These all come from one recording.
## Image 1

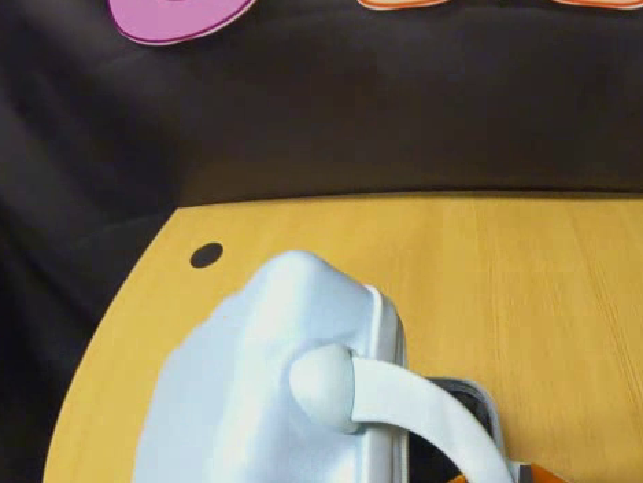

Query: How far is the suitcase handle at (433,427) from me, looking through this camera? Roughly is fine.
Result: Close to 122 mm.
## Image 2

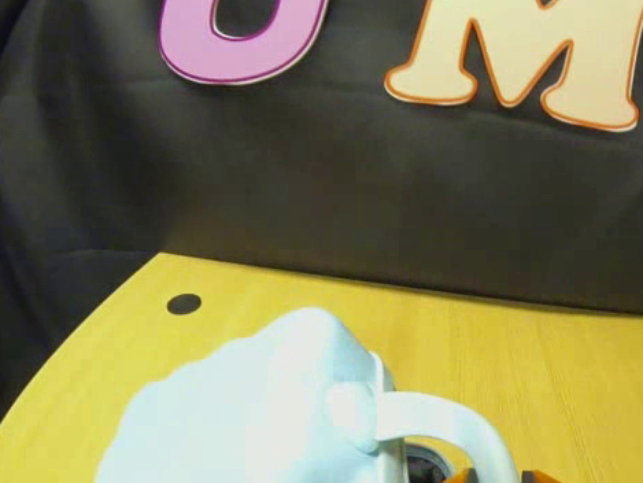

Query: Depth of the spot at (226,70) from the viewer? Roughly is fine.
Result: Depth: 599 mm.
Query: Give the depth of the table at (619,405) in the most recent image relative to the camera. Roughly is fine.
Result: The camera is 412 mm from the table at (619,405) in the most recent image.
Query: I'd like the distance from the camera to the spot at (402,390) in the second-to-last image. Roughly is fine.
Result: About 134 mm.
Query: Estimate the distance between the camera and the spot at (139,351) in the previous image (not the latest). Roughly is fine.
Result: Approximately 558 mm.
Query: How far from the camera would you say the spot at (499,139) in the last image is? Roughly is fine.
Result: That's 549 mm.
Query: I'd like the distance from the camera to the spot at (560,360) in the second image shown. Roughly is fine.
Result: About 507 mm.
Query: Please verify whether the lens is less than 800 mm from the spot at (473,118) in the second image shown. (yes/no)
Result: yes
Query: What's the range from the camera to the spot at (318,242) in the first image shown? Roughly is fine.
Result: 633 mm from the camera.
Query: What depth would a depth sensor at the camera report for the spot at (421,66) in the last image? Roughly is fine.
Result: The depth is 534 mm.
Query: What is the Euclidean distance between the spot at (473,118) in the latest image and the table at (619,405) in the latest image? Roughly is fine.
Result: Close to 474 mm.
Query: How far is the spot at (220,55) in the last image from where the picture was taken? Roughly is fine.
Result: 591 mm from the camera.
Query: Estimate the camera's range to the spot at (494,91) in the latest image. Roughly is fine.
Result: The depth is 523 mm.
